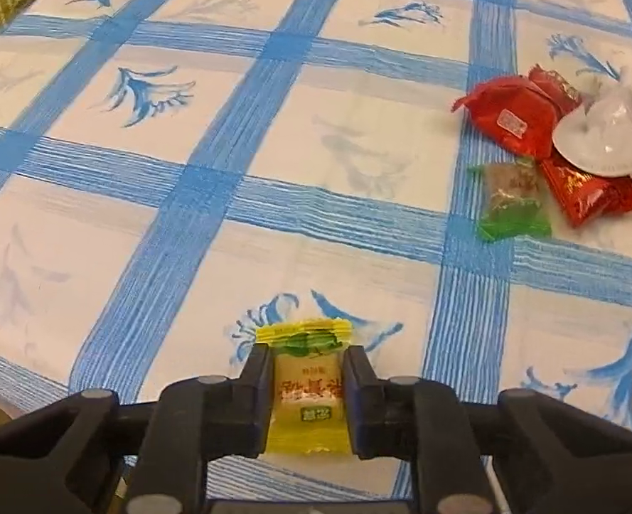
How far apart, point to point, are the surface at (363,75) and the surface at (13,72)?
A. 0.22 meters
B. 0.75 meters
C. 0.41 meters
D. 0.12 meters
A
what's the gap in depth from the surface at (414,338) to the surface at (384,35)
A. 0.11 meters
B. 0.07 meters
A
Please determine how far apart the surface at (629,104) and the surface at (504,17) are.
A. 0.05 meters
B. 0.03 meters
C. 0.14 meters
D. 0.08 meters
C
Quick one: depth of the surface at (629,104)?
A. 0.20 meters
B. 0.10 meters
A
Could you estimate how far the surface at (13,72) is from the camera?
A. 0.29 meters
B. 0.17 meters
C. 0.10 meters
A
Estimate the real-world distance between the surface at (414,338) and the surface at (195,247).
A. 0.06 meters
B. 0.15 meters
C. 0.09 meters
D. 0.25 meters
C
